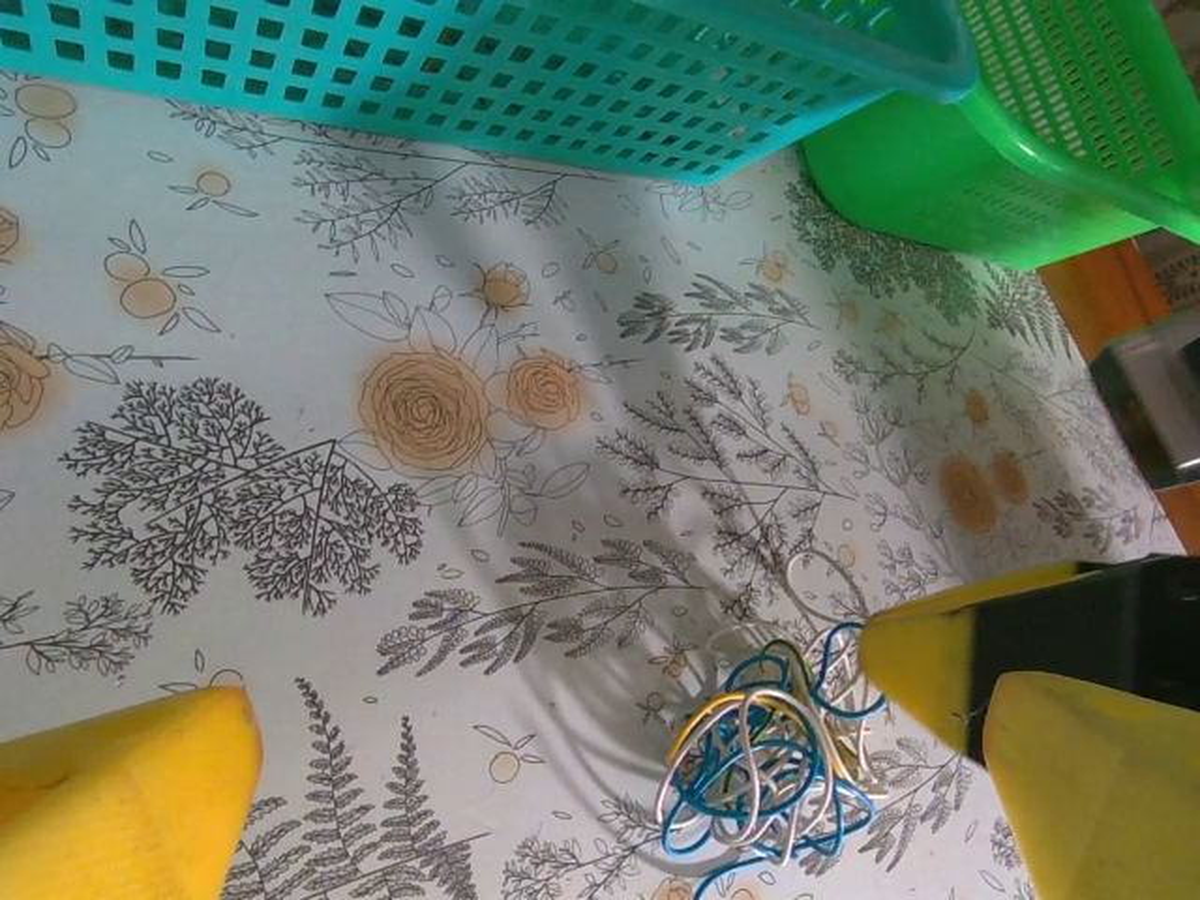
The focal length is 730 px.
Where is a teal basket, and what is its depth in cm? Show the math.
Position in the image: (660, 89)
Opposite edges: (134, 91), (966, 91)
Span in pixels = 966 - 134 = 832 px
Actual span ≈ 25.2 cm
Distance from the camera = focal length × actual span / span in pixels = 730 × 25.2 / 832 = 22.1 cm
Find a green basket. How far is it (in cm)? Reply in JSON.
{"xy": [1064, 158], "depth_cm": 28.4}
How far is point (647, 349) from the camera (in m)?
0.273
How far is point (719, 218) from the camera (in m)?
0.320
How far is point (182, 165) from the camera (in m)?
0.207
